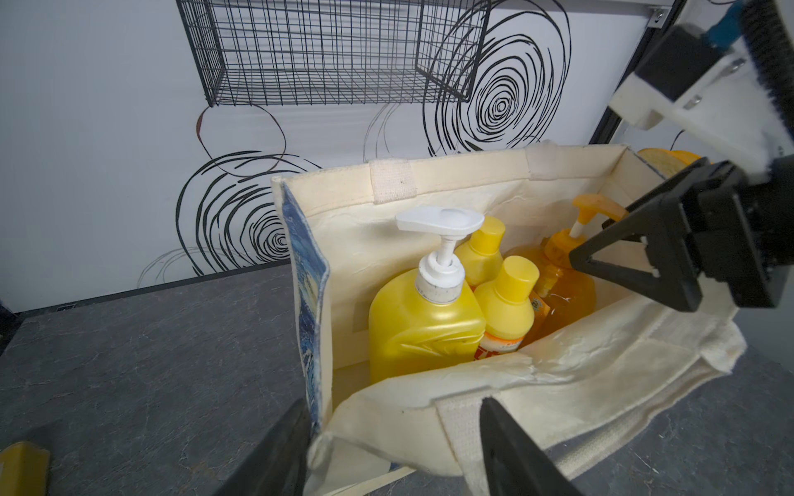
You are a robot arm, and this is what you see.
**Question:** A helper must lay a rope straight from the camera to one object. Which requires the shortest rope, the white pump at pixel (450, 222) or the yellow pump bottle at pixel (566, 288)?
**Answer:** the white pump

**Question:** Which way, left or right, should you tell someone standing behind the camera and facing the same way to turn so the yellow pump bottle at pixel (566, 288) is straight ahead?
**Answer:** right

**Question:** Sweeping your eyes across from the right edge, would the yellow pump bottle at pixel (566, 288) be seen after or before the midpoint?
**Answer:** before

